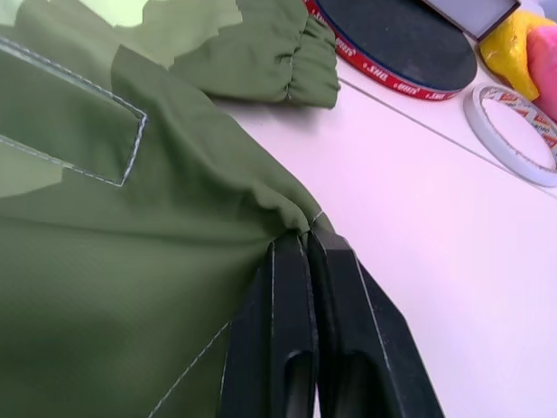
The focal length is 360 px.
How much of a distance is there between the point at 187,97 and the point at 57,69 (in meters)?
0.035

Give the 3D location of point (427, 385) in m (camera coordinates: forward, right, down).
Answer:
(0.056, 0.023, 0.028)

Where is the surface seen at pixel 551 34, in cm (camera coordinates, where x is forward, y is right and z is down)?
(30.8, 23.5, -15.0)

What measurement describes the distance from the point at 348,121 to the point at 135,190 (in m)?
0.154

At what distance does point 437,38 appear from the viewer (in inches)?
11.51

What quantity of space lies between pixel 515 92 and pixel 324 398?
0.352m

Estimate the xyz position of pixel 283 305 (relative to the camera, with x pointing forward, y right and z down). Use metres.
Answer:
(0.065, 0.001, 0.018)

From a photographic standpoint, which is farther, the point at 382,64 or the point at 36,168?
the point at 382,64

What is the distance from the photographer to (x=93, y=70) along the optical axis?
96 millimetres

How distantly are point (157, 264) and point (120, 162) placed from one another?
30 millimetres

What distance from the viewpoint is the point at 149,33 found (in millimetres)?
150

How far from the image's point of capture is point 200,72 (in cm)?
14.4

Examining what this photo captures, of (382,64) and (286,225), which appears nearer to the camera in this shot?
(286,225)

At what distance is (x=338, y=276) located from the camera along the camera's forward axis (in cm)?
7.1

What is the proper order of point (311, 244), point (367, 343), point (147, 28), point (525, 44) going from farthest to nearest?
point (525, 44)
point (147, 28)
point (311, 244)
point (367, 343)

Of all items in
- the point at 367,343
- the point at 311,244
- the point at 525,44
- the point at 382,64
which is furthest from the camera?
the point at 525,44

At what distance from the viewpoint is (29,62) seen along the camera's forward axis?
3.55 inches

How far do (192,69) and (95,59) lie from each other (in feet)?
0.168

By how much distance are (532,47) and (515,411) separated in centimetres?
31.0

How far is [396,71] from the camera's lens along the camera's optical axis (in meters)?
0.239

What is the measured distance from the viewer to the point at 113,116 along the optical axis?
0.097 meters

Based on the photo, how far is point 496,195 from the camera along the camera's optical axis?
0.803 feet

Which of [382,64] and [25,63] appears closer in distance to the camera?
[25,63]
